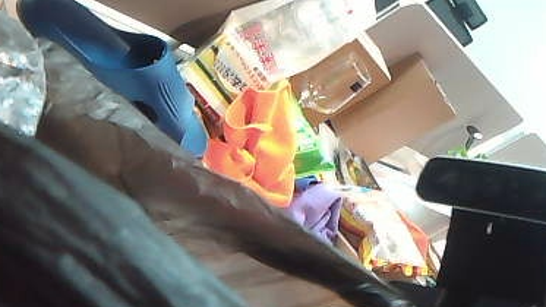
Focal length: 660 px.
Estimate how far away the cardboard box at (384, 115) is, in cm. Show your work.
True size ≈ 23.2 cm
Edges: (343, 140), (437, 84)
Size in pixels = √((437 − 343)² + (140 − 84)²) = 109 px
Depth = focal length × true size / size in pixels = 660 × 23.2 / 109 = 140.5 cm
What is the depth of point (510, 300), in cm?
27.9
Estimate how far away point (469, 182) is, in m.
0.31
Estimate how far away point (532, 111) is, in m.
4.86
